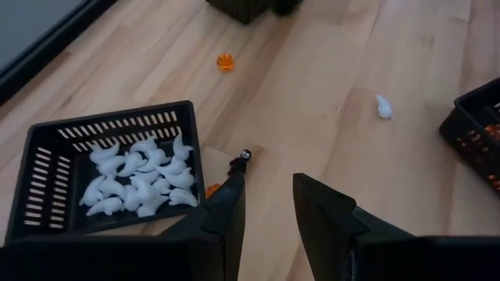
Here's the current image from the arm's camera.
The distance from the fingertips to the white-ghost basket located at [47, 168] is 24.4 centimetres.
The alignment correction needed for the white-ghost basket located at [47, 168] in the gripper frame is 20.6 centimetres to the left and 5.0 centimetres down.
